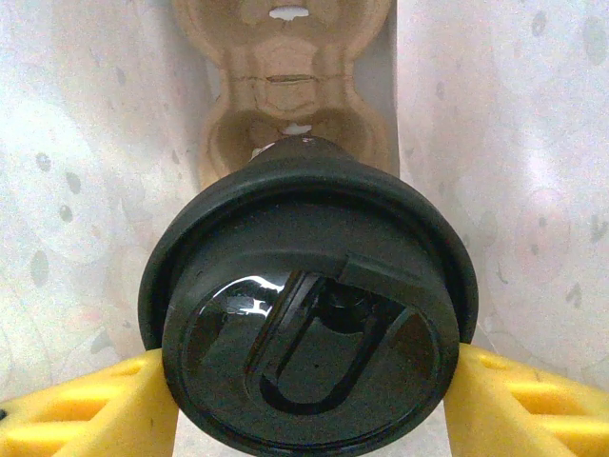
* **larger camera distance the point at (579, 389) or the brown cardboard cup tray located at (286, 86):** The brown cardboard cup tray located at (286, 86)
* **the point at (360, 271) camera distance:** 7.0 cm
* **camera proximity the point at (93, 38) vs the point at (285, 198):** The point at (285, 198)
* **distance camera to the point at (173, 423):** 8.9 cm
* **the point at (115, 400) distance to camera:** 6.7 cm
* **viewer distance to the point at (383, 437):** 9.2 cm
